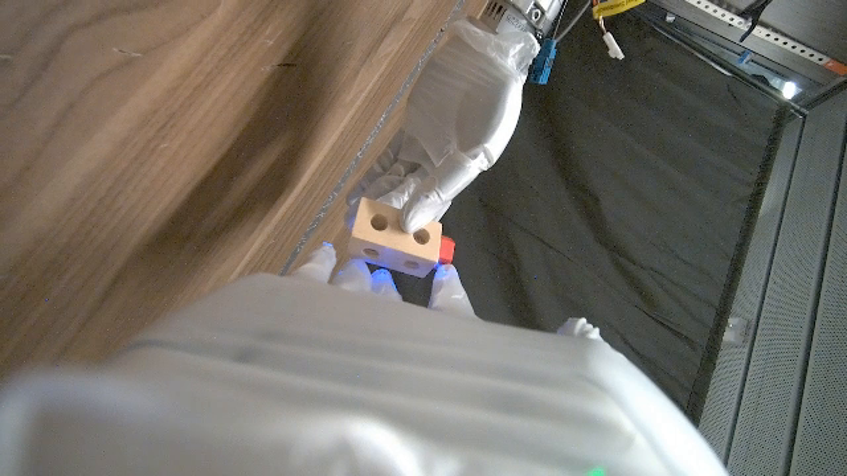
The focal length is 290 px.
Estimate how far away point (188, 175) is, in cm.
22.4
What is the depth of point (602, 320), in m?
0.68
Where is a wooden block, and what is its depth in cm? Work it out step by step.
Pixel: (399, 250)
Endpoints: (354, 226), (438, 252)
Span in the image = √((438 − 354)² + (252 − 226)²) = 88 px
Real span ≈ 6.1 cm
Depth = focal length × real span / span in the image = 290 × 6.1 / 88 = 20.1 cm
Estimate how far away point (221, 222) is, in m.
0.27
